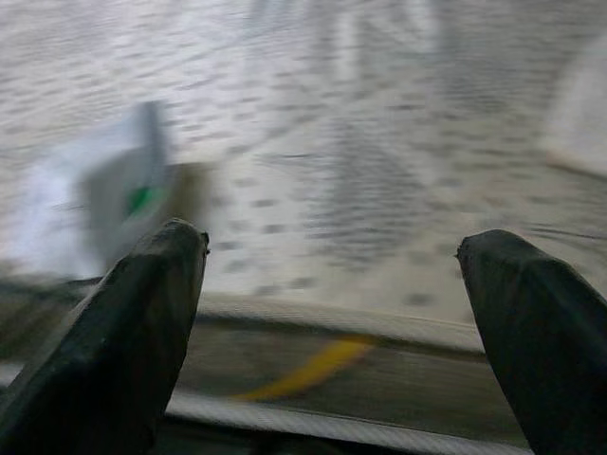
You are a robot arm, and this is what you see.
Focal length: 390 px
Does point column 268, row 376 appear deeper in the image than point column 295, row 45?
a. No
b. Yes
a

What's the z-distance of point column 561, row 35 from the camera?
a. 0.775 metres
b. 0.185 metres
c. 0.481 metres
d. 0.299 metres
d

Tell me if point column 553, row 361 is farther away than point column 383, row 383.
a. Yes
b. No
b

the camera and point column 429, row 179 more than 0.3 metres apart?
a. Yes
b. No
b

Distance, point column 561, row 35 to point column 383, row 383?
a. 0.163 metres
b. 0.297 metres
b

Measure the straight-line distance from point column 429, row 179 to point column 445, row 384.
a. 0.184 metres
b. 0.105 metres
b

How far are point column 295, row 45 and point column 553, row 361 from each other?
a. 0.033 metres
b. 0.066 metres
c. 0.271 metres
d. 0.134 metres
c

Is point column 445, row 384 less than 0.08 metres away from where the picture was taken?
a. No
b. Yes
a

